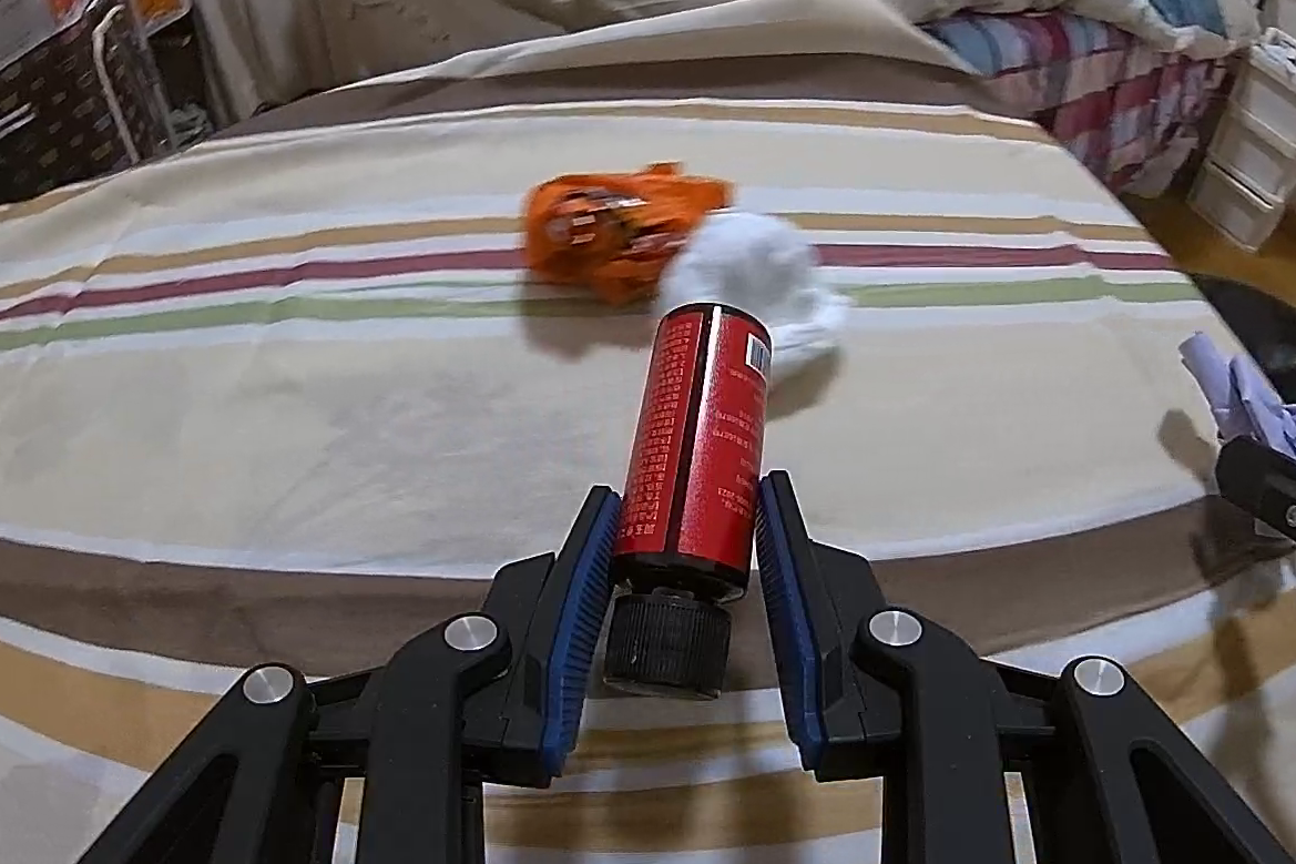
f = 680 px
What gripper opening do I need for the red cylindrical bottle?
2.1 centimeters
